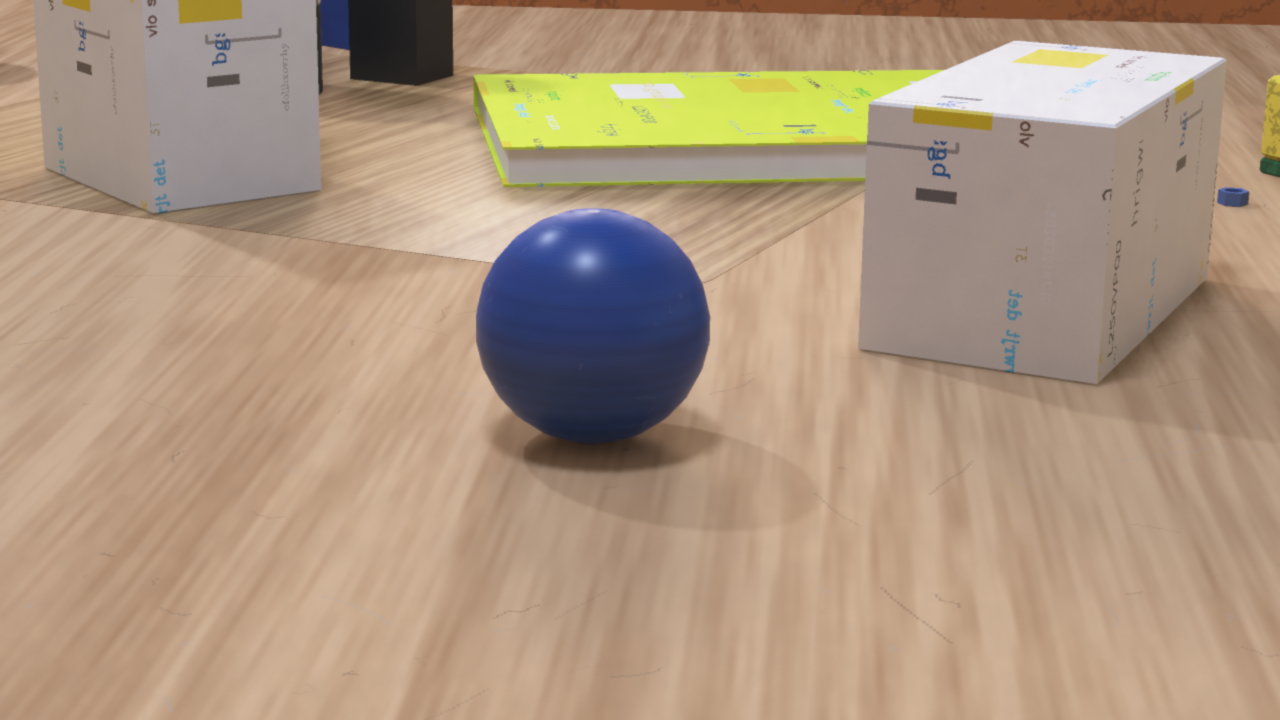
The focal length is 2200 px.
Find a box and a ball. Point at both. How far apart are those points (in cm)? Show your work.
Box: pixel (1038, 207), depth ≈ 58.0 cm
Ball: pixel (592, 325), depth ≈ 50.4 cm
Offset in the image plane ≈ 12.0 cm
Depth offset = 58.0 − 50.4 = 7.6 cm
Total distance = √(offset in the image plane² + depth offset²) = √(12.0² + 7.6²) = 14.2 cm
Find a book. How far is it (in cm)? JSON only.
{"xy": [681, 126], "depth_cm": 85.0}
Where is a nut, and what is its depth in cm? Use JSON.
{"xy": [1233, 197], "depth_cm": 79.5}
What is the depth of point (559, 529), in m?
0.481
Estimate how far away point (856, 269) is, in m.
0.702
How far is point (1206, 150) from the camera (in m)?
0.666
